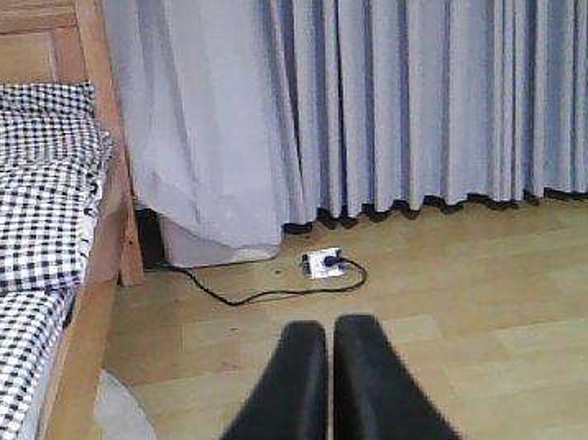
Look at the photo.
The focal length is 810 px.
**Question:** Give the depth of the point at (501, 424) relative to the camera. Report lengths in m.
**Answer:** 1.650 m

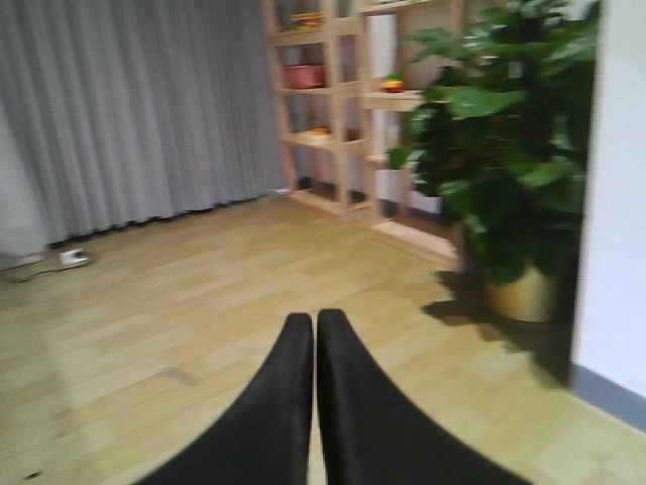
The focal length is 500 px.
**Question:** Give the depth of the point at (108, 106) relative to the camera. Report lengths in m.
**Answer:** 3.086 m

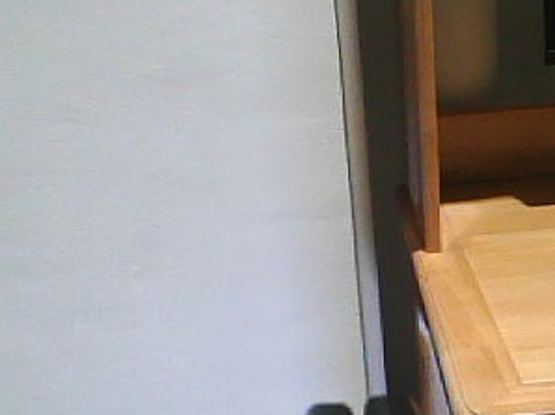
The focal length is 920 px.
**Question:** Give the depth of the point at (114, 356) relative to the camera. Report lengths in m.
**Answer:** 0.884 m

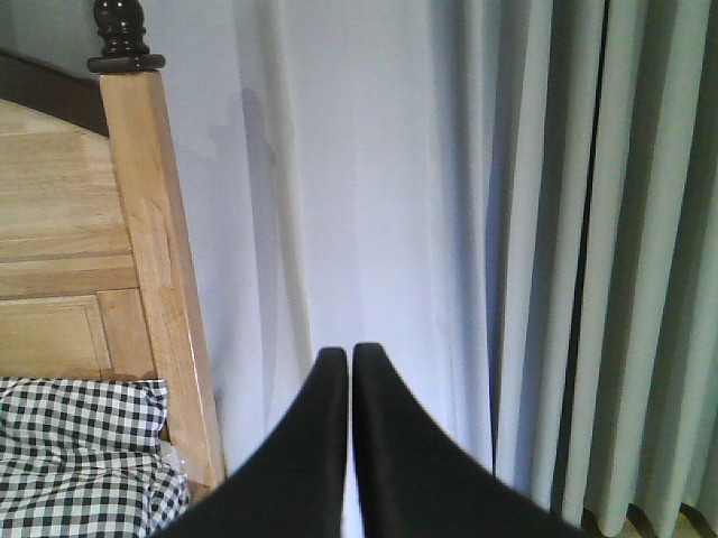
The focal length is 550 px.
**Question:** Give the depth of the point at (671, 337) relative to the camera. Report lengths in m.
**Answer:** 1.097 m

